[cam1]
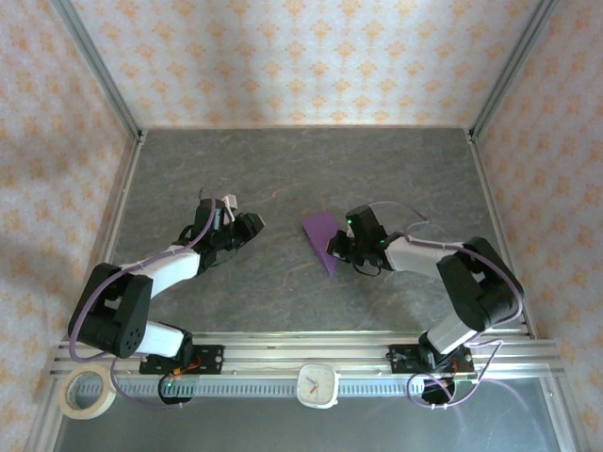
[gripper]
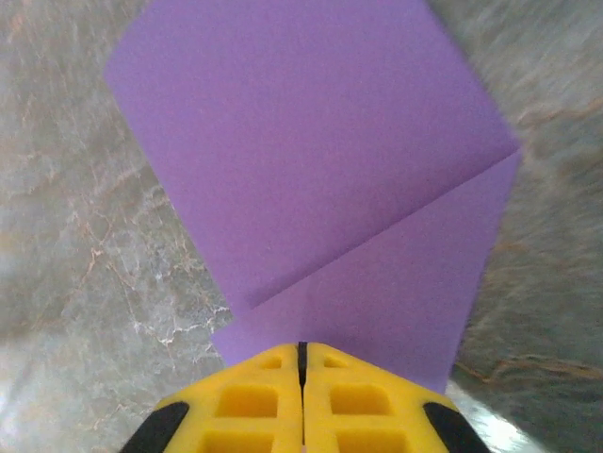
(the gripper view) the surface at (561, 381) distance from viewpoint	79 millimetres.
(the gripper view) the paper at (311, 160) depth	110 millimetres.
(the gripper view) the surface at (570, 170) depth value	73 millimetres.
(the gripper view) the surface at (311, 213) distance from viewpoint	113 millimetres.
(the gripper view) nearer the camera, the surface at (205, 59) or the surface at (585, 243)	The surface at (585, 243).
